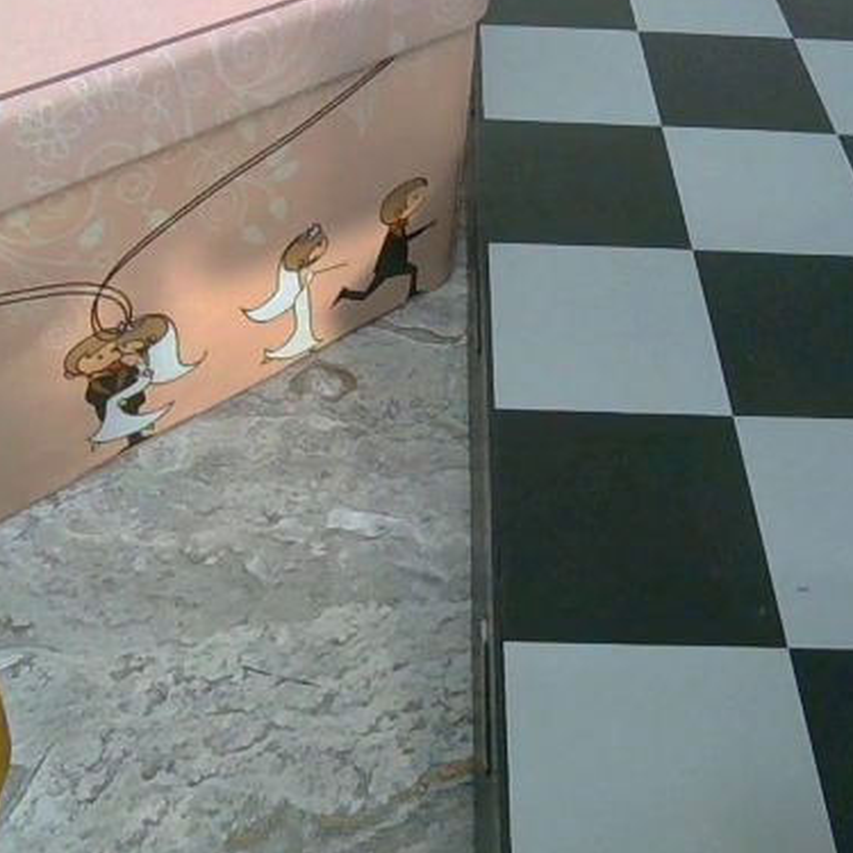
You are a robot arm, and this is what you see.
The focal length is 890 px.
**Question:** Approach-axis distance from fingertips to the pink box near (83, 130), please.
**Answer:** about 2.4 inches

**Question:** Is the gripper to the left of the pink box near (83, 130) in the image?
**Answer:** no

